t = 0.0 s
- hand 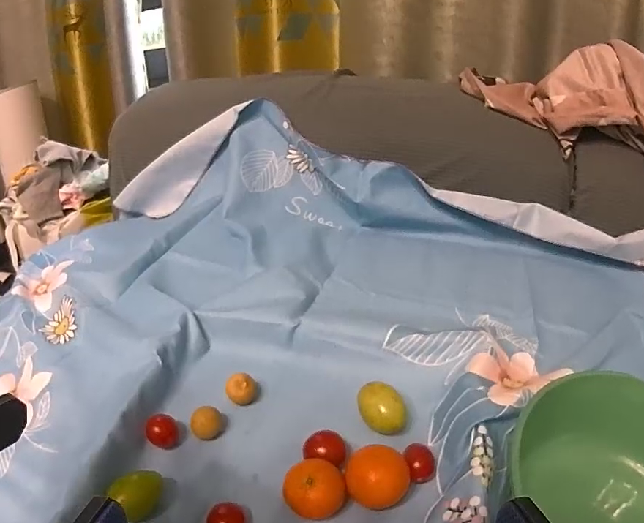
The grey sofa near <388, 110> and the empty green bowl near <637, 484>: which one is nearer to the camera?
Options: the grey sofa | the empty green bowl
the empty green bowl
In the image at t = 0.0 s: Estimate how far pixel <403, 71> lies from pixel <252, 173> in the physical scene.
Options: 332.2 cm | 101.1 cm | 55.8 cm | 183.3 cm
55.8 cm
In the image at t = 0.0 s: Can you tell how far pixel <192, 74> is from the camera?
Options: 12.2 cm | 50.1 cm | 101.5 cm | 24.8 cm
101.5 cm
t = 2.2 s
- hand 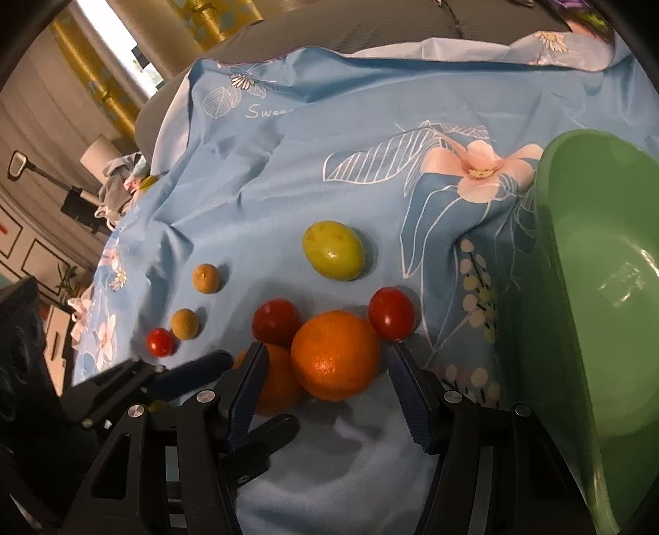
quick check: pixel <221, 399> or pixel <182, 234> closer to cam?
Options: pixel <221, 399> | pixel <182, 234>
pixel <221, 399>
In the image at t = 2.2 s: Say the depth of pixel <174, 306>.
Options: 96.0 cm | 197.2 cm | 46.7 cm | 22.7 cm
22.7 cm
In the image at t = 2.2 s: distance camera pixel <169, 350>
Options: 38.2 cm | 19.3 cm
19.3 cm
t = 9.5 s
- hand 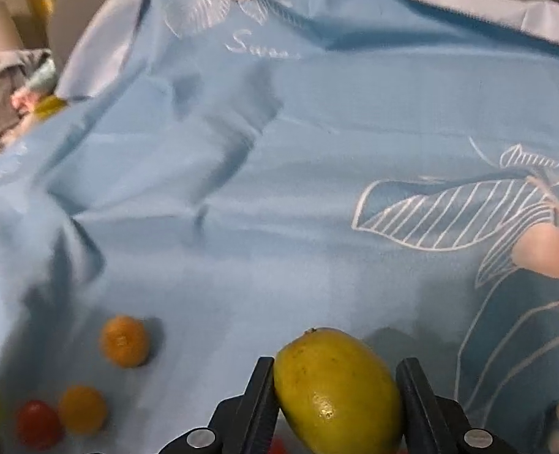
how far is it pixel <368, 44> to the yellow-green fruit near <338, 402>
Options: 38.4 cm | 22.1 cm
38.4 cm
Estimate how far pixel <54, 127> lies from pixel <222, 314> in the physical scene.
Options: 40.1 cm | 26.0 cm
40.1 cm
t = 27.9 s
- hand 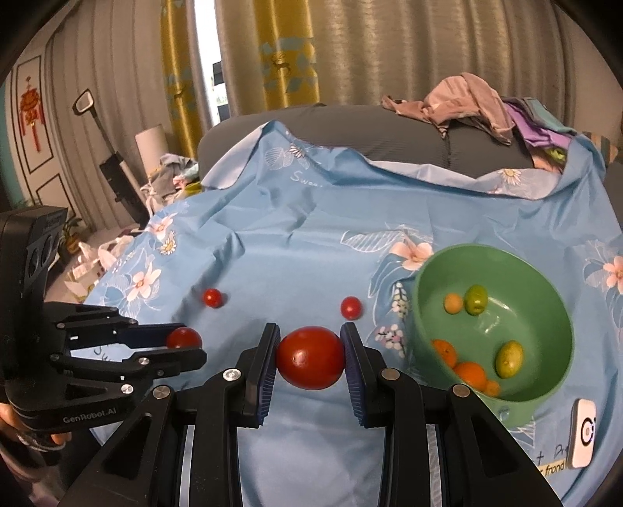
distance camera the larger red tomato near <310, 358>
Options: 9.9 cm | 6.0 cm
9.9 cm
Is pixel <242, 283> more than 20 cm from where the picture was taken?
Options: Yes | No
Yes
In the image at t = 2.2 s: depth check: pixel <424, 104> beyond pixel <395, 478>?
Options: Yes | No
Yes
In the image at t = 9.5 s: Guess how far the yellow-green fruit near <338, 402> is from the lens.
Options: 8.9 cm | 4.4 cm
8.9 cm
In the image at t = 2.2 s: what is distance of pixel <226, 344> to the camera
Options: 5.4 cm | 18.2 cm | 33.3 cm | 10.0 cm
18.2 cm
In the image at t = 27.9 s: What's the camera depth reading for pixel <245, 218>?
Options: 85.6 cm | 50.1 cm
50.1 cm
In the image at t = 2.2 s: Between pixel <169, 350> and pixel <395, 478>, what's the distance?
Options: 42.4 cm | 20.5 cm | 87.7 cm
20.5 cm
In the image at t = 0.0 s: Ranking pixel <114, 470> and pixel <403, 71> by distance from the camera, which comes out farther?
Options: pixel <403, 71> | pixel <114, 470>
pixel <403, 71>
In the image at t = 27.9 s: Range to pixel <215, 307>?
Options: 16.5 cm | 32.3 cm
32.3 cm
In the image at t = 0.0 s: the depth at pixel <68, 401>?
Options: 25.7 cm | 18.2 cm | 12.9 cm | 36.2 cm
36.2 cm
